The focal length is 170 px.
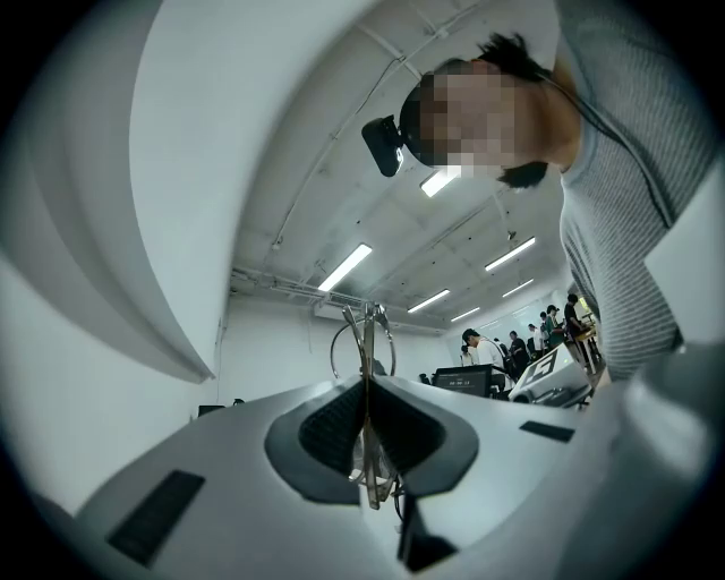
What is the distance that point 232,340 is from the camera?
274.6cm

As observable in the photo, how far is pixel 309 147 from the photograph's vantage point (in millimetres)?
1328

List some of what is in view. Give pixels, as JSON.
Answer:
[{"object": "glasses", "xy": [366, 340]}]

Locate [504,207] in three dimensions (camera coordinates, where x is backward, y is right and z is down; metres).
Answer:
(-2.470, 2.692, -1.584)

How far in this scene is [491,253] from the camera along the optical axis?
359.7 cm

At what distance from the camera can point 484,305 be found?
5.410m

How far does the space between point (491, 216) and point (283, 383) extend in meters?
5.179

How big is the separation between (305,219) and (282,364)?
277.9cm

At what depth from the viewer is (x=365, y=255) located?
2.359m

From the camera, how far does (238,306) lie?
3095 mm

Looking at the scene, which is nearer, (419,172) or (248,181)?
(248,181)

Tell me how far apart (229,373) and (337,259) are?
9.526 ft

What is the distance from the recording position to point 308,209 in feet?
6.939

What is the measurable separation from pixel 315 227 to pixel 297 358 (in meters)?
2.666

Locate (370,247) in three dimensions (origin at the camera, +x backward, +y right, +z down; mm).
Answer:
(-2244, 113, -590)

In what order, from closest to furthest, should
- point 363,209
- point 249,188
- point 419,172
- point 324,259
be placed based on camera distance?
point 249,188 → point 419,172 → point 363,209 → point 324,259

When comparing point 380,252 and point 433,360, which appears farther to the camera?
point 433,360

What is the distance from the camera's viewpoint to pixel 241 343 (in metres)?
2.825
